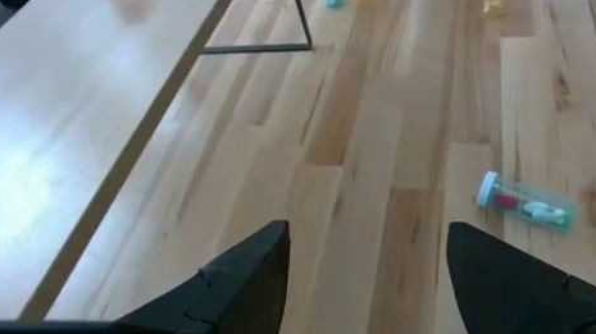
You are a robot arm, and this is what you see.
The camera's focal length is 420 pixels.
1. I'd like to know which is nearer the camera: pixel 136,206 or pixel 13,95.
pixel 13,95
2. Pixel 369,155 — depth (centimetres)?
36.2 centimetres
3. Checking: how far is pixel 373,103 from my camera right now (centimetres)?
39.9 centimetres
